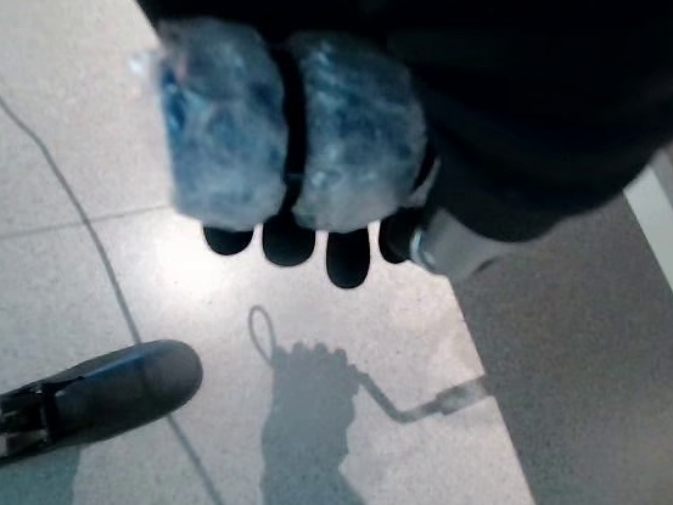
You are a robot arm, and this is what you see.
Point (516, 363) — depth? 42.9 cm.
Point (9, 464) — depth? 29.4 cm.
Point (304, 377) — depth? 37.0 cm.
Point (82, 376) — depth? 29.4 cm.
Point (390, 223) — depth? 12.2 cm.
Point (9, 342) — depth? 32.9 cm.
